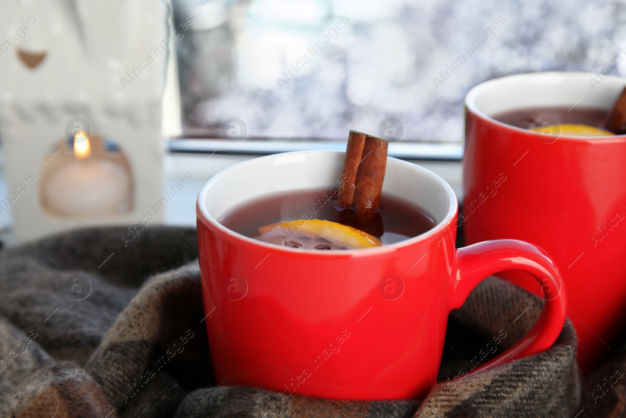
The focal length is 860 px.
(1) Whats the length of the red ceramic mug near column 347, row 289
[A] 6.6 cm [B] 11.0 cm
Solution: [B] 11.0 cm
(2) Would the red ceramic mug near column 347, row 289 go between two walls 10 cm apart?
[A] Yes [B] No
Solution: [A] Yes
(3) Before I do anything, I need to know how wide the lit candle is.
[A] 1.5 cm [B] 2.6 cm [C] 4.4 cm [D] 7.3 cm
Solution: [C] 4.4 cm
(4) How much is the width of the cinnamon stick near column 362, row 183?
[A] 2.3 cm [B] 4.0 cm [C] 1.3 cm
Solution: [C] 1.3 cm
